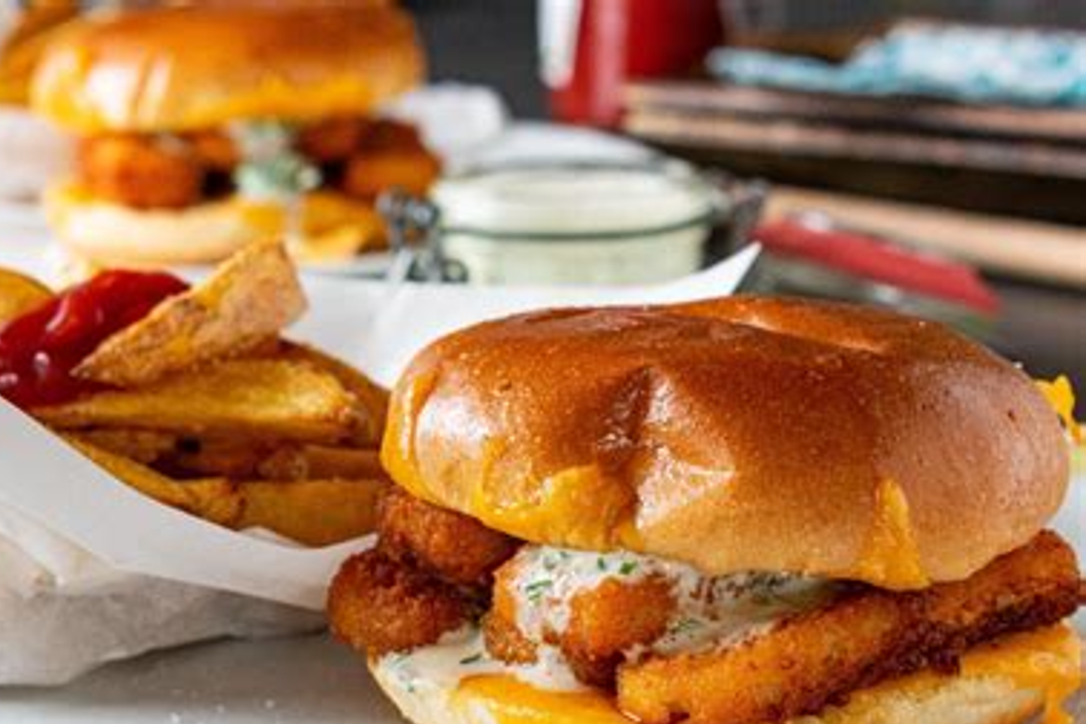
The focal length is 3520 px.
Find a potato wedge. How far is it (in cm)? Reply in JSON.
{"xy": [225, 403], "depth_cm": 63.5}
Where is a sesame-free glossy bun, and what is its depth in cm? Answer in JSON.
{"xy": [734, 435], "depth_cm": 54.6}
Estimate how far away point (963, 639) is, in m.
0.562
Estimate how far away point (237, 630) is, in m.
0.654
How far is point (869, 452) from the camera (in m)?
0.547
